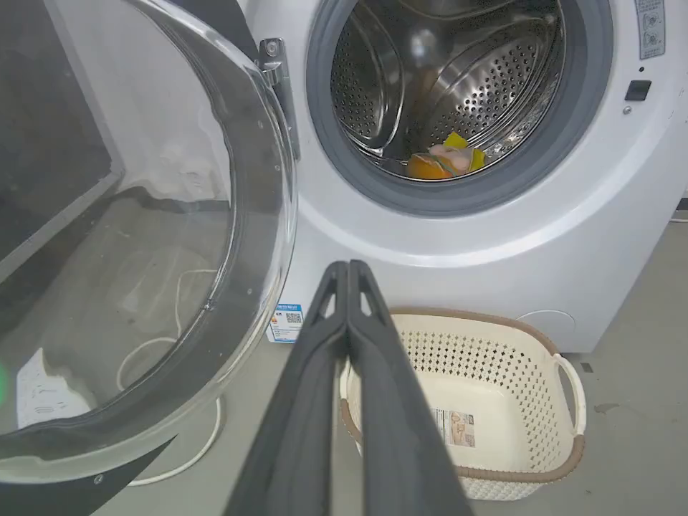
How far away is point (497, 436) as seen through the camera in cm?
55.8

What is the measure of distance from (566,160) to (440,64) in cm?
40.3

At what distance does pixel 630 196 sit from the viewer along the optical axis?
0.428m

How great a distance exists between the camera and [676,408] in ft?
1.855

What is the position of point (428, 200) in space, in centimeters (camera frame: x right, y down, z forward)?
(12.0, -8.1, 49.1)

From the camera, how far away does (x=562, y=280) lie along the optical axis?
1.729 feet

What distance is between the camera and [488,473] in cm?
38.6

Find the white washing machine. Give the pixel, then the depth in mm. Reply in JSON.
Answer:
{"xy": [512, 236], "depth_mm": 505}

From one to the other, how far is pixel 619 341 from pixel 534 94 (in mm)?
519

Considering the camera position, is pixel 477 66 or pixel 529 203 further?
pixel 477 66

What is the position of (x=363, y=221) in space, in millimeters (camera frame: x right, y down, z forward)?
(30, -55, 523)

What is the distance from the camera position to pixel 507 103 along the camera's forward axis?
70.3 centimetres

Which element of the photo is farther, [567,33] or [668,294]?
[668,294]

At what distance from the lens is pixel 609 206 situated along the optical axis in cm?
44.0

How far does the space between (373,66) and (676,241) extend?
919 millimetres

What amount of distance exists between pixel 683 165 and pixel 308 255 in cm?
50.3

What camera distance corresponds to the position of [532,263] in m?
0.512

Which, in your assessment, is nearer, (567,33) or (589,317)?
(567,33)

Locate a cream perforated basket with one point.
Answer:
(565, 380)
